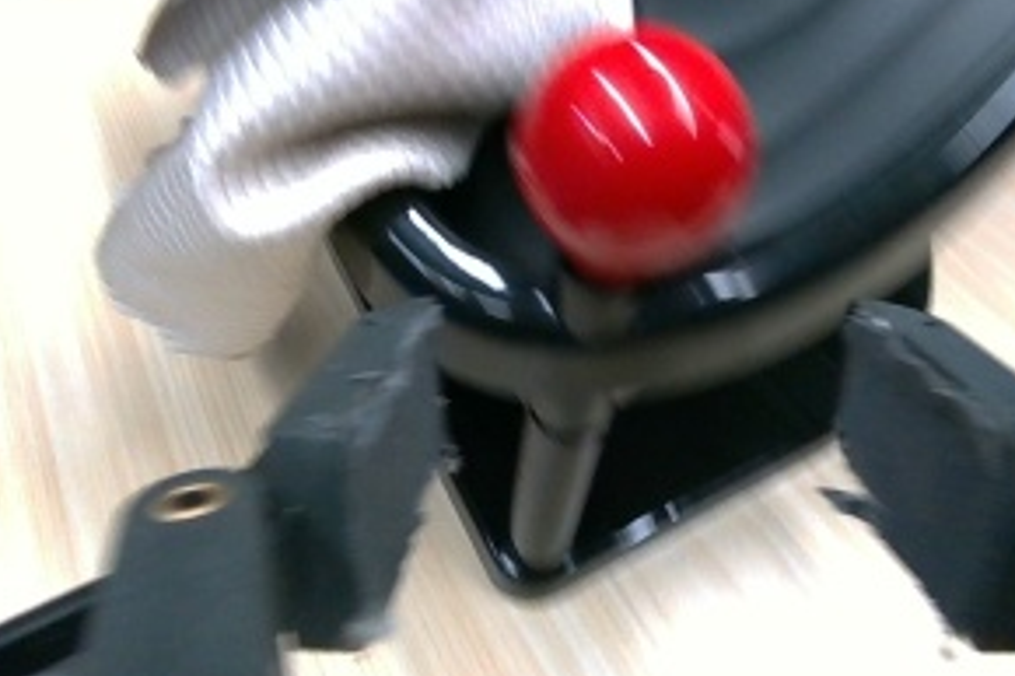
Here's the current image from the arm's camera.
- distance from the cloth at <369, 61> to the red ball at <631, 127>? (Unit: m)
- Best guess: 0.051 m.
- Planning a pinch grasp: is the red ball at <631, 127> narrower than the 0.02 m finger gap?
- no
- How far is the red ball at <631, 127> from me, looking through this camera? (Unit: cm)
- It's about 9.1 cm away.
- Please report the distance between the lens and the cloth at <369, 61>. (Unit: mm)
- 119 mm from the camera.
